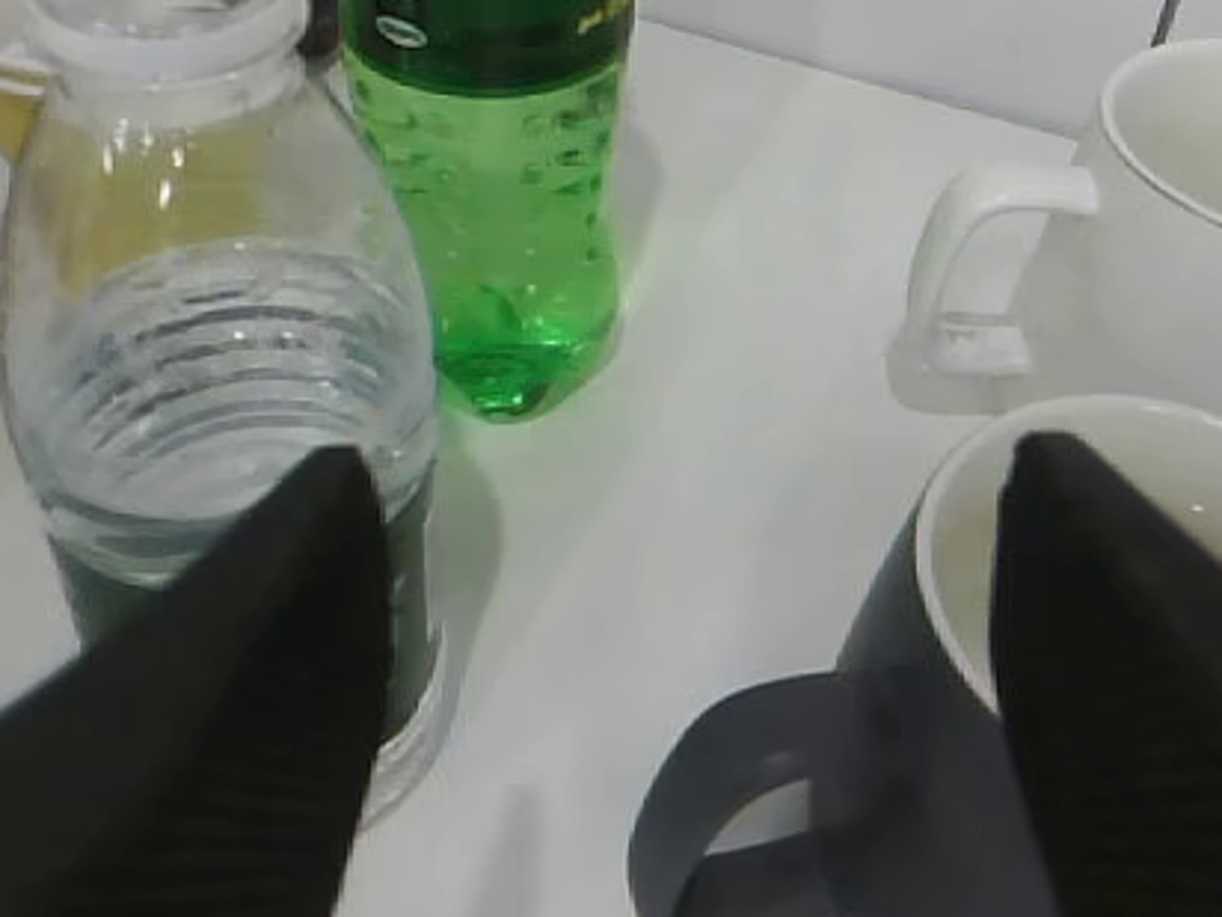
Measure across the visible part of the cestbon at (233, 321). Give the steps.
Real size: about 5.6 cm
Edges: (1, 321), (431, 321)
Size in pixels = 431 - 1 = 430 px
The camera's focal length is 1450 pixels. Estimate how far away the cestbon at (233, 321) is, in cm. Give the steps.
Depth = focal length * real size / size in pixels = 1450 * 5.6 / 430 = 18.9 cm
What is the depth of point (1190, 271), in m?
0.284
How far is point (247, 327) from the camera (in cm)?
19.1
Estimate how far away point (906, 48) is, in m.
0.460
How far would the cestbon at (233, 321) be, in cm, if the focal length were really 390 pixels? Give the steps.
Depth = focal length * real size / size in pixels = 390 * 5.6 / 430 = 5.1 cm
